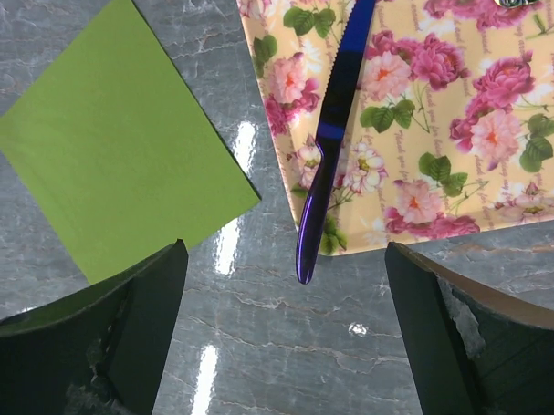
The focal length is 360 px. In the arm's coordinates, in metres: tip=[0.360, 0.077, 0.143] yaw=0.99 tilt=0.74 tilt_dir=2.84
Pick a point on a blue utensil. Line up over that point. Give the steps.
Blue utensil: at (338, 101)
Where the gripper would land: (323, 208)
Error right in the picture ≈ 0.008 m
Error up in the picture ≈ 0.073 m
Picture right, in the arm's axes = (cos(yaw), sin(yaw)) = (cos(0.99), sin(0.99)) = (0.549, 0.836)
Picture up, in the arm's axes = (-sin(yaw), cos(yaw)) = (-0.836, 0.549)
Move = error right × picture right + error up × picture up = 0.008 × (0.549, 0.836) + 0.073 × (-0.836, 0.549) = (-0.057, 0.047) m
New position = tip + move = (0.360, 0.077) + (-0.057, 0.047) = (0.303, 0.124) m
Distance to move = √((-0.057)² + 0.047²) = 0.074 m
Lined up to begin with (within 0.02 m)? 0.074 ≥ 0.02, so no
